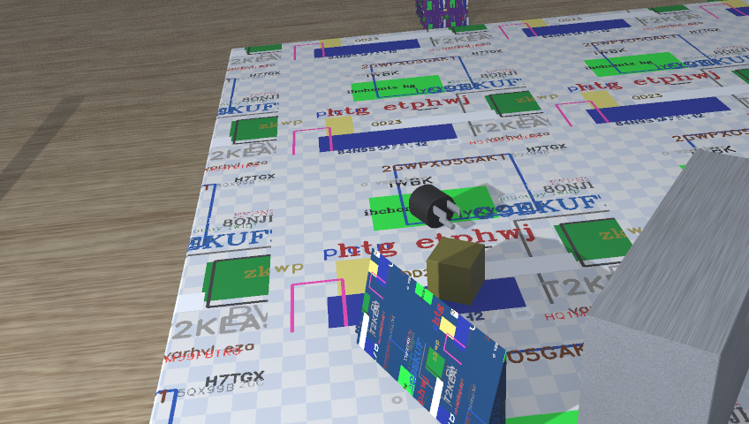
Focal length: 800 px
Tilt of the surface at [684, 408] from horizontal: 90 degrees
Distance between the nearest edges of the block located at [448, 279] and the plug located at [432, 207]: 4 cm
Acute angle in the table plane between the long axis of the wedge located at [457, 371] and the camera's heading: 31 degrees
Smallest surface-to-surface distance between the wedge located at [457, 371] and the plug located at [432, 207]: 12 cm
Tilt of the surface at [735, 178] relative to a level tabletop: 0 degrees
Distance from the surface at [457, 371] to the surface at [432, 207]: 20 cm
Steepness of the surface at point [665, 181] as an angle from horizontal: 0 degrees
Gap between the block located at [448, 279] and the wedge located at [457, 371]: 5 cm
